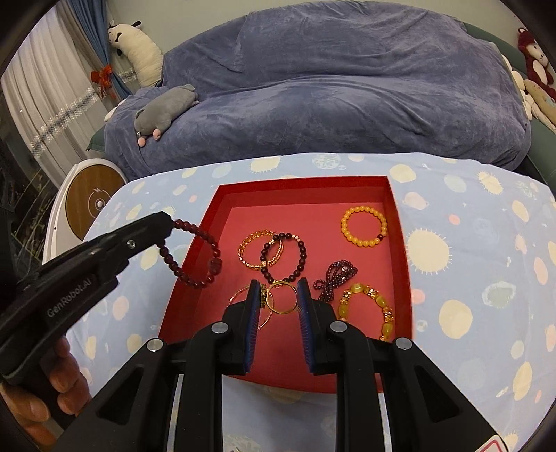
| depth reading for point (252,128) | 76.1 cm |
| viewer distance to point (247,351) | 7.3 cm |
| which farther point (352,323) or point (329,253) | point (329,253) |
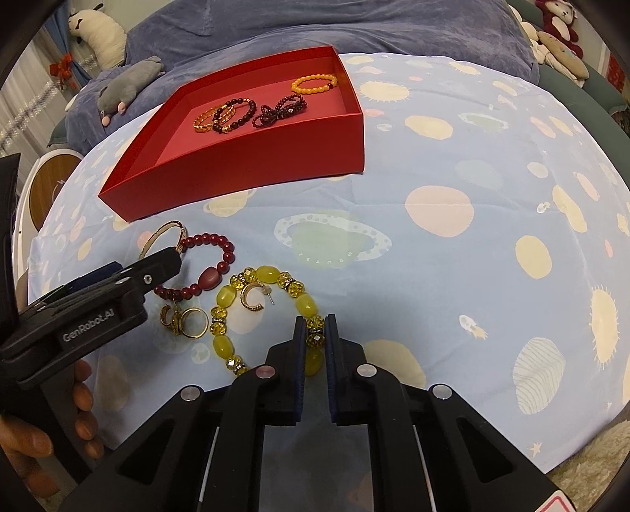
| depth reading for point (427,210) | 14.7 cm |
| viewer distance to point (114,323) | 7.6 cm |
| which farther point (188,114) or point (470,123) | point (188,114) |
